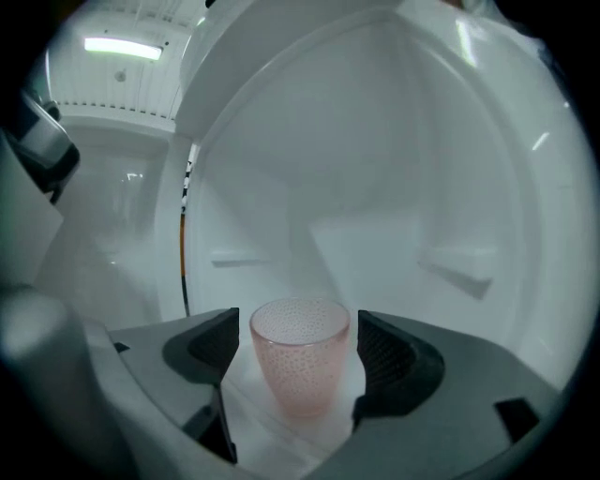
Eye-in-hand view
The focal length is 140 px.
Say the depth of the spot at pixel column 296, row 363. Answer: The spot at pixel column 296, row 363 lies at roughly 59 millimeters from the camera.
